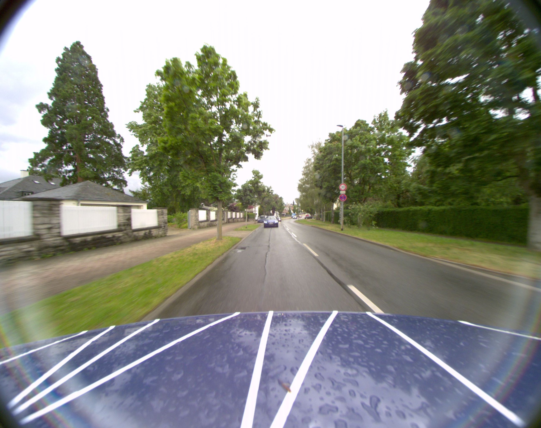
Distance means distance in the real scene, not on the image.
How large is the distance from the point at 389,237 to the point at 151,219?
51.2 feet

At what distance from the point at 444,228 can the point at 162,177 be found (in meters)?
31.0

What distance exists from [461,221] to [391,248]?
9791 millimetres

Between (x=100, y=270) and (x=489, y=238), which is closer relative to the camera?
(x=100, y=270)

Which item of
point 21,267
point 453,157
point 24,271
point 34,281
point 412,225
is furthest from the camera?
point 412,225

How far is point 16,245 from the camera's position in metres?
5.40

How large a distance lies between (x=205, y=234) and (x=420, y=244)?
14170mm

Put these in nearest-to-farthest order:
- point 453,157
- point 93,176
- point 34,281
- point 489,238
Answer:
1. point 34,281
2. point 453,157
3. point 489,238
4. point 93,176

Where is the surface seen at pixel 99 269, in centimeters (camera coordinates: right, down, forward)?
(-494, 153, 545)

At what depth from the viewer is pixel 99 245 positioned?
313 inches

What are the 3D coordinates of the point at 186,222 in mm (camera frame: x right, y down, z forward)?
(-9317, 652, 20701)

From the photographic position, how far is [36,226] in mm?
5905

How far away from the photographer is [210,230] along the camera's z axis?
18050 mm

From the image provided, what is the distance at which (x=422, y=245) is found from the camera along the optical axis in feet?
31.0

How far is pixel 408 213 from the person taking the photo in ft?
62.8

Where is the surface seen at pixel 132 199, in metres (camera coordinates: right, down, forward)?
(-13.82, -1.66, 18.88)

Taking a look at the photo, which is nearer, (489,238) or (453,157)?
(453,157)

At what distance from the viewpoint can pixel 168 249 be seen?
8831 millimetres

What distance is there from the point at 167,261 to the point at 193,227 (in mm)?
12387

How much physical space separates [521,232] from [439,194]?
711 cm

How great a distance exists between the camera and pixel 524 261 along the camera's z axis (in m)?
6.30

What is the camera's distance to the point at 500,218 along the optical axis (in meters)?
11.3

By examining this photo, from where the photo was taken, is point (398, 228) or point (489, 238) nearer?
point (489, 238)
